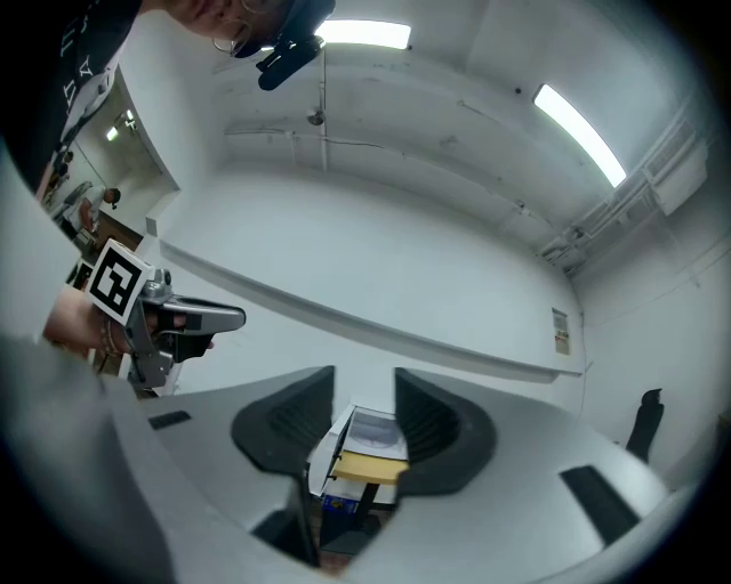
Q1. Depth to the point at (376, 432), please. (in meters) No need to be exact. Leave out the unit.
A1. 0.8

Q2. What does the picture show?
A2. A fisheye view from a gripper in a white-walled room, with a person leaning in at the top left and a hand holding another gripper device with a square marker.

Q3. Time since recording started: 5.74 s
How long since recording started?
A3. 5.74 s

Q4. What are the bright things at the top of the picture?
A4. Ceiling lights

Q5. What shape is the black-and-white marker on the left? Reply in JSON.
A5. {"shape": "square"}

